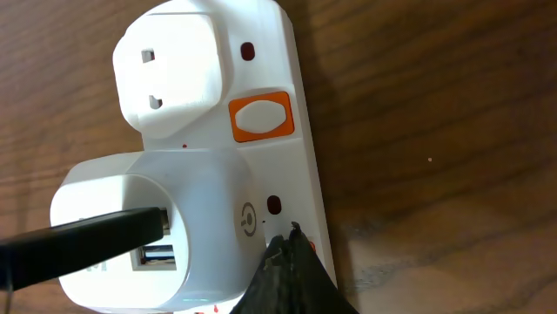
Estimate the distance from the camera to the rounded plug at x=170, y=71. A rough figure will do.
4 inches

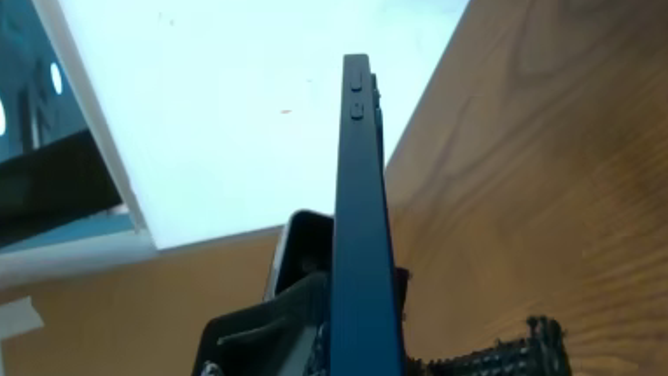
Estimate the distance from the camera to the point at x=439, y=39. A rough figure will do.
22 inches

